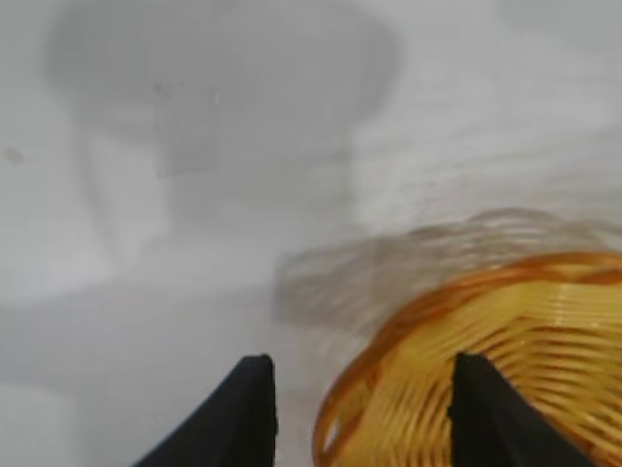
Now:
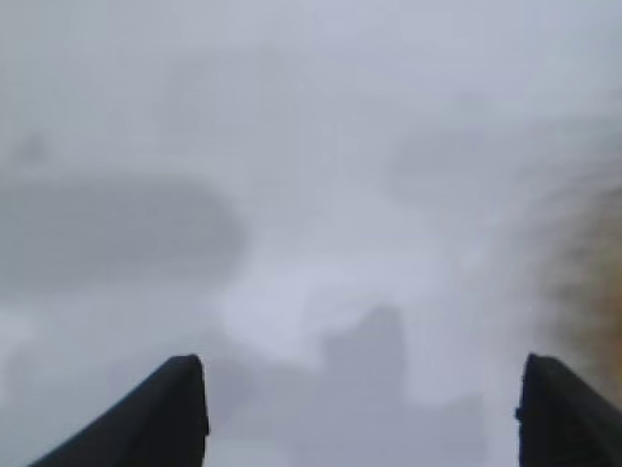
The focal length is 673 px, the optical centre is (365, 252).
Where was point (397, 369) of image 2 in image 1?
out of view
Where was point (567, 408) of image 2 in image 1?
on the gripper
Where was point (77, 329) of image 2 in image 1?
out of view
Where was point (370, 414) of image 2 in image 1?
out of view
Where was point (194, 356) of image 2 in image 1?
on the gripper
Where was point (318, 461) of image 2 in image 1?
out of view
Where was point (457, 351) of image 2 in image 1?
out of view
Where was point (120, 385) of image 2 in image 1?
out of view
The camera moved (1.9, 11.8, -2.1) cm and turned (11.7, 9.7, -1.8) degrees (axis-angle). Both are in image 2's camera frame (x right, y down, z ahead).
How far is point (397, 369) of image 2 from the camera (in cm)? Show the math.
Same point in image 1: out of view, so can't triangulate
Depth by eye ≈ 20.7 cm
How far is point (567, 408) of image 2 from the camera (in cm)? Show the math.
Same point in image 1: it moves with the camera, so can't triangulate
Depth by eye ≈ 9.9 cm
